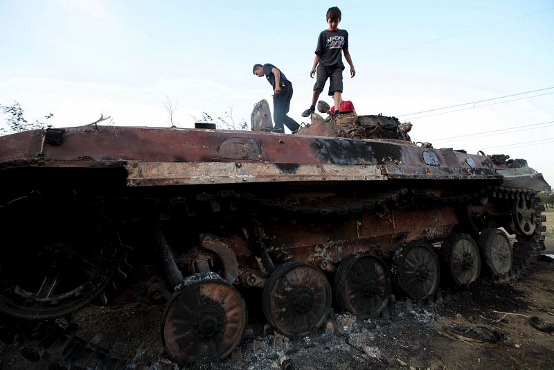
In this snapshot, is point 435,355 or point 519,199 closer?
point 435,355

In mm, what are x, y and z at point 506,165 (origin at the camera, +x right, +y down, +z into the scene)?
(4156, -357, 5785)

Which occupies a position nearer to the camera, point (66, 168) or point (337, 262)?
point (66, 168)

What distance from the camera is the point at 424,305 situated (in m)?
4.09

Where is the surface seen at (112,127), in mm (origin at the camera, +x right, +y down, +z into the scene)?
(-1329, -462, 2582)

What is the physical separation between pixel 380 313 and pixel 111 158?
3241 millimetres

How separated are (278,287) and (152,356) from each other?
1.27 metres

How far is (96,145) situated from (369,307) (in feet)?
10.4

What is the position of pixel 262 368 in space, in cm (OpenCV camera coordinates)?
(-12, 151, 262)

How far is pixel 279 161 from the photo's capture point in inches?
124

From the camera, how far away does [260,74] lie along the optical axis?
5852 mm

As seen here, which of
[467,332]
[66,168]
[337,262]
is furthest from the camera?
[337,262]

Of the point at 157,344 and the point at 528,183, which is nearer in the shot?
the point at 157,344

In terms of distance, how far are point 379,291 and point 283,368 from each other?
5.26ft

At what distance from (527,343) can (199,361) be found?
309cm

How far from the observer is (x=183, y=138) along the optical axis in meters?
2.79

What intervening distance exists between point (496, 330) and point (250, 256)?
106 inches

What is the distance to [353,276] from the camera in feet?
11.7

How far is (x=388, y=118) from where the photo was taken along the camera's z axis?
5.78 metres

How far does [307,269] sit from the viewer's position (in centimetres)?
322

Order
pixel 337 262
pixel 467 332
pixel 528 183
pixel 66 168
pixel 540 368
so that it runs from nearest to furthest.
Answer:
pixel 66 168 < pixel 540 368 < pixel 467 332 < pixel 337 262 < pixel 528 183

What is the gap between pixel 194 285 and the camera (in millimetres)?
2566

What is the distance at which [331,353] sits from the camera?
9.40 ft
